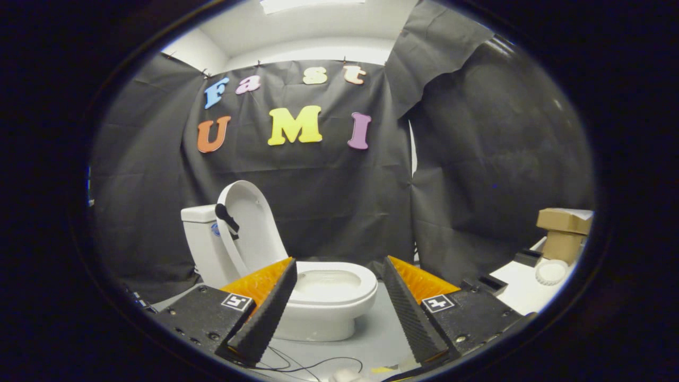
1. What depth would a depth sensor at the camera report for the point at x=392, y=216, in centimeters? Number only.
119.6
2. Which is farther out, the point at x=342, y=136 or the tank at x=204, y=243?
point at x=342, y=136
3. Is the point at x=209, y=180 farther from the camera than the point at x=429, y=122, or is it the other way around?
point at x=209, y=180
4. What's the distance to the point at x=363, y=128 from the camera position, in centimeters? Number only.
117.0
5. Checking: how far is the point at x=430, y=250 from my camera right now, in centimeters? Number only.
82.9
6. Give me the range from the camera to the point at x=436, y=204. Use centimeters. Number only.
85.5
